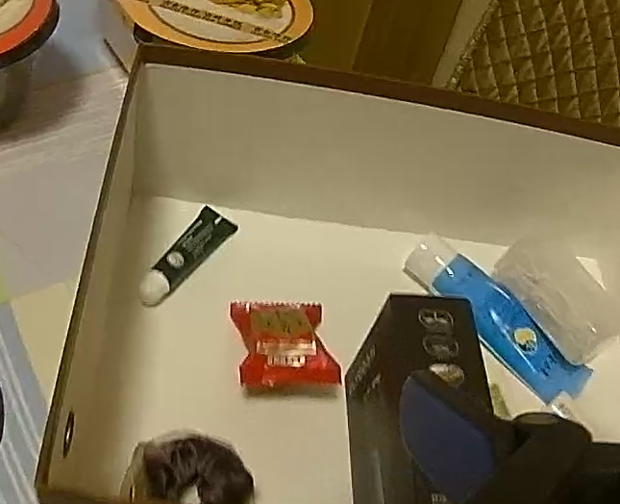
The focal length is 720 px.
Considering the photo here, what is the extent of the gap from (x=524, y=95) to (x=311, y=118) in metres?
0.56

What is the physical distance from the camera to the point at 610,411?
42.2 cm

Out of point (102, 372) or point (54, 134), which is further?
point (54, 134)

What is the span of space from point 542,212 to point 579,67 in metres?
0.43

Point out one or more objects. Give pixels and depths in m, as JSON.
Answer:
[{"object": "fuzzy dark scrunchie", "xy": [194, 466], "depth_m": 0.309}, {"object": "brown cardboard box", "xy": [555, 130], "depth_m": 0.412}, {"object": "slim dark green tube", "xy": [189, 252], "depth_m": 0.415}, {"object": "crinkly red sachet", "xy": [281, 346], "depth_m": 0.361}]

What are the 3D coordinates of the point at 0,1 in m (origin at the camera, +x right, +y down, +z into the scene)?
(-0.193, -0.158, 0.403)

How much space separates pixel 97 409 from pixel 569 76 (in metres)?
0.70

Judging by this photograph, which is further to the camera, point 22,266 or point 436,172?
point 436,172

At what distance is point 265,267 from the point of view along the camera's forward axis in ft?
1.42

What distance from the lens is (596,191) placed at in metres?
0.45

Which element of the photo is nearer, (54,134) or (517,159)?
(517,159)

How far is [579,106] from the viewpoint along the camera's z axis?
82.3 cm

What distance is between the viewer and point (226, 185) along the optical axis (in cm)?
44.1

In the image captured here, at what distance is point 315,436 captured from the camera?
0.37 meters

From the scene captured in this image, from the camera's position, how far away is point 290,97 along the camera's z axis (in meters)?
0.39

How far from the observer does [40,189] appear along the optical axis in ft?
1.42

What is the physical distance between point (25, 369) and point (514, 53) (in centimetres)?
72.7

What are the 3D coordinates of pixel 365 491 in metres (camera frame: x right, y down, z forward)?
(0.029, 0.116, 0.335)
